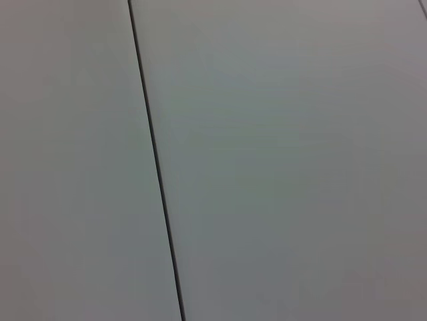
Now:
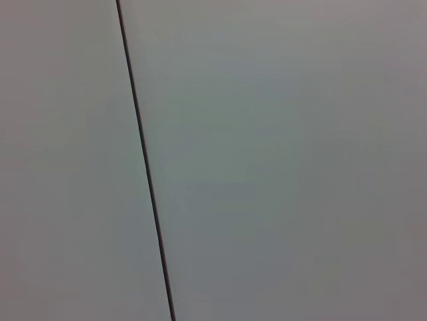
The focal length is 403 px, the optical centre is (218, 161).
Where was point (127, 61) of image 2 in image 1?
[144, 92]
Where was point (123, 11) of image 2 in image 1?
[141, 46]
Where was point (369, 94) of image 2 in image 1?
[379, 124]
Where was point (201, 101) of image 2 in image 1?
[215, 131]
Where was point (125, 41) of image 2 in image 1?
[142, 73]
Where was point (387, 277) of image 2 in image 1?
[400, 306]
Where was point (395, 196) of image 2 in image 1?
[407, 225]
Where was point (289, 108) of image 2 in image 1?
[300, 137]
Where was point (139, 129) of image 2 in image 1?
[155, 158]
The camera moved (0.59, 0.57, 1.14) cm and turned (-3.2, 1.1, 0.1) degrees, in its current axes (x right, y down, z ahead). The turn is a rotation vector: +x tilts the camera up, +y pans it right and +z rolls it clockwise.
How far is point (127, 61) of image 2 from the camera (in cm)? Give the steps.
Match in image 1: (144, 92)
Lens distortion: small
With the camera's turn undone = (144, 92) rotated by (3.2, -1.1, -0.1) degrees = (135, 68)
Disparity in x = 135 - 127 = 8 px, too small to triangulate
Depth ≈ 41.9 cm
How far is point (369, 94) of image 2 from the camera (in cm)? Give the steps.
Match in image 1: (379, 124)
Lens distortion: small
With the camera's turn undone = (379, 124) rotated by (3.2, -1.1, -0.1) degrees = (371, 101)
Disparity in y = 101 - 94 = 7 px, too small to triangulate
Depth ≈ 43.1 cm
